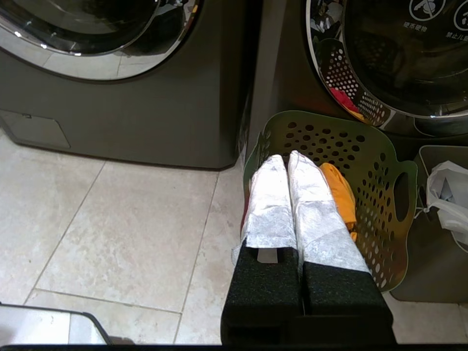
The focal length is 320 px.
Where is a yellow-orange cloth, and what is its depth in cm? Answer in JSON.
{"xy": [344, 200], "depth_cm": 73.1}
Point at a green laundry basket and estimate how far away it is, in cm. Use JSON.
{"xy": [344, 143], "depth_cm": 72.4}
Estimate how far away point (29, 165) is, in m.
0.884
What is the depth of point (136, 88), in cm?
70.8
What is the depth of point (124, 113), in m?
0.764
